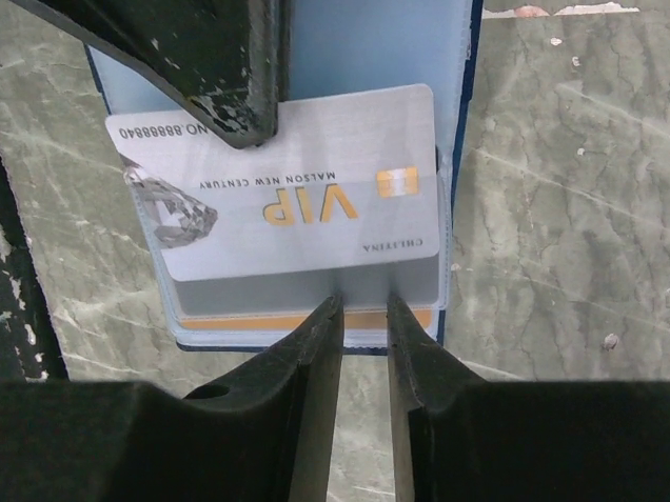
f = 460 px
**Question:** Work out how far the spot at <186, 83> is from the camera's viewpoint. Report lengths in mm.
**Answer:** 100

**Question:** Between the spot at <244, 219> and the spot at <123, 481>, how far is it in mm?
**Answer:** 108

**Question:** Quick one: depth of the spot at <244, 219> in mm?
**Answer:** 137

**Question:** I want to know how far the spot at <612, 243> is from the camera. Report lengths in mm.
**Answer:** 154

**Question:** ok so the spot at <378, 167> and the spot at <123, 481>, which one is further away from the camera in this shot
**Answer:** spot at <378, 167>

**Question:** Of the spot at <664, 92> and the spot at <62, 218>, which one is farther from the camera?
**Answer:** spot at <62, 218>

